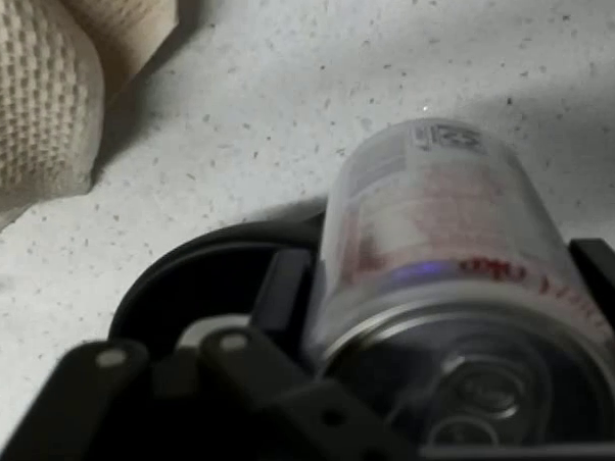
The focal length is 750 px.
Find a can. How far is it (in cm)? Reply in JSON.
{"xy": [437, 212], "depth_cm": 14.5}
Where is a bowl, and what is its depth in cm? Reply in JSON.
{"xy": [187, 283], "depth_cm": 24.2}
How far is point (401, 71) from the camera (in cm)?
27.3
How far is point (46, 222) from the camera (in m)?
0.318
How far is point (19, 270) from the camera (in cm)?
33.0
